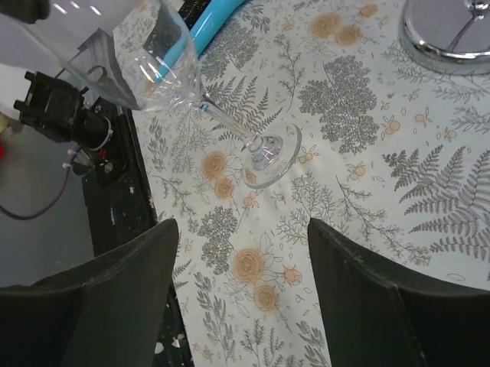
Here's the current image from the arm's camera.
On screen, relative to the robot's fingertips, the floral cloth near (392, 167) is higher.
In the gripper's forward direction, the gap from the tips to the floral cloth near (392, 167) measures 13.0 centimeters.
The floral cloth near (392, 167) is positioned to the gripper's right.
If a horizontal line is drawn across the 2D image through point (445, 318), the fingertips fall above it.
